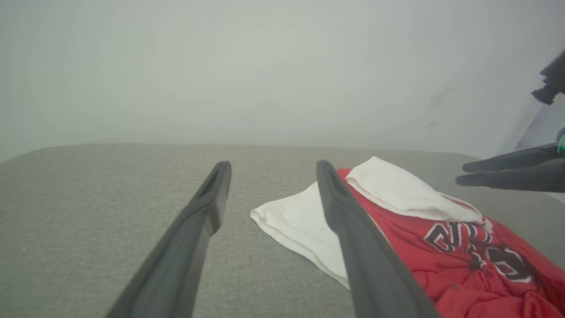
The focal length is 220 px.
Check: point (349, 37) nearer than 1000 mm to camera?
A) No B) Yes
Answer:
B)
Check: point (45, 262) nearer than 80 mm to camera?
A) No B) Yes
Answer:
A)
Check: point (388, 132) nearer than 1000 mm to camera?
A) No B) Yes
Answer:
B)
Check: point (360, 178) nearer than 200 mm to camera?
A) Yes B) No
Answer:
B)
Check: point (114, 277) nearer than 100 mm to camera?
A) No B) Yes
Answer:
A)
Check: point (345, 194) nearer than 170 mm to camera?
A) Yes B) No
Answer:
A)
